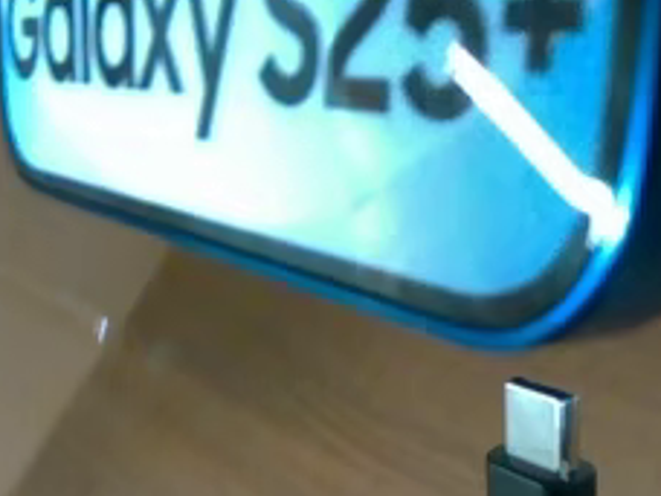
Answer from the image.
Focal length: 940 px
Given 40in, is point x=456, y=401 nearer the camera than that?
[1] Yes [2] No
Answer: [1]
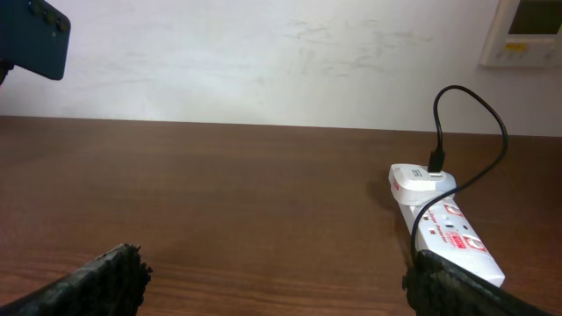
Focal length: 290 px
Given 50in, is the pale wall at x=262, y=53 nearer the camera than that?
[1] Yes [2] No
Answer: [1]
